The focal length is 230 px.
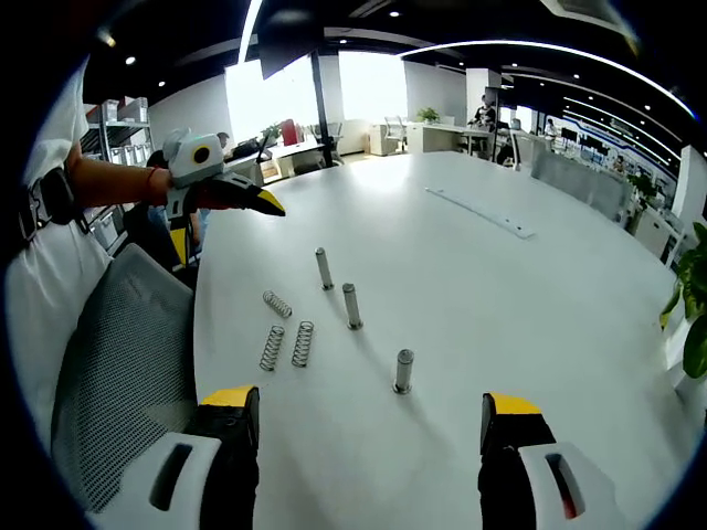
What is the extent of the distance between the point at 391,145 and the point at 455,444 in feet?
16.175

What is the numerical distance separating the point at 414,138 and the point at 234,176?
4.111m

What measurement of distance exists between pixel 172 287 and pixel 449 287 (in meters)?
0.422

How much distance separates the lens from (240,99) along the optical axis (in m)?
2.660

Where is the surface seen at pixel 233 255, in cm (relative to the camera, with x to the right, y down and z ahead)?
(-24.8, -5.0, 39.7)

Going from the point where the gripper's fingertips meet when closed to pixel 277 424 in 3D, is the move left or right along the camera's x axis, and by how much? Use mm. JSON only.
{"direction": "left", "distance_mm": 82}

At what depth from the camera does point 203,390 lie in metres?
0.195

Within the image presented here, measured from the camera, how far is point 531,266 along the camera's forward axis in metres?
0.310

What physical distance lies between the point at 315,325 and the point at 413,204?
1.189 feet

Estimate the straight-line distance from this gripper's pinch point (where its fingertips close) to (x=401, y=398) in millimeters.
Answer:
83

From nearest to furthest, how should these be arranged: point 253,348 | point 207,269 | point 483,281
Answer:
point 253,348 → point 483,281 → point 207,269

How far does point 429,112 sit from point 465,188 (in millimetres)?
4284

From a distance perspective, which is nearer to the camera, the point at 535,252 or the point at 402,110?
the point at 535,252

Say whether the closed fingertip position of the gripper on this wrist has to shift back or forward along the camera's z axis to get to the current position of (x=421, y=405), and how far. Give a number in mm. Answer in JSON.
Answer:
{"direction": "forward", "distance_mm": 56}

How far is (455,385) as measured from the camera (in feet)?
0.629

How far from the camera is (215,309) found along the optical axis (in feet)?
0.954

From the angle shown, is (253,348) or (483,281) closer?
(253,348)

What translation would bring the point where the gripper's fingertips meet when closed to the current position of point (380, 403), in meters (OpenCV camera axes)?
(0.011, 0.046, 0.063)

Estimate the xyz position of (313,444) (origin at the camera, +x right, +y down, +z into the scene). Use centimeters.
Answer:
(-4.3, 13.7, 16.0)

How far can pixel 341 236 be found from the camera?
40.6cm

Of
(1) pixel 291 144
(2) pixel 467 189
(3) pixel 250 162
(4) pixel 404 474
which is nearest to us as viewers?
(4) pixel 404 474

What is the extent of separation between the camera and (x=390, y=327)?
252mm

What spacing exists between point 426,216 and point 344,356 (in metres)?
0.333

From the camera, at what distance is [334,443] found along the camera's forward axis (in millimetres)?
161

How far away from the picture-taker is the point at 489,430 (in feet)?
0.324

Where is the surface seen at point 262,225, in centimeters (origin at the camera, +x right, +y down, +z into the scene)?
(-22.8, -12.6, 48.2)

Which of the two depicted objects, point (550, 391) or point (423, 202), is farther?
point (423, 202)
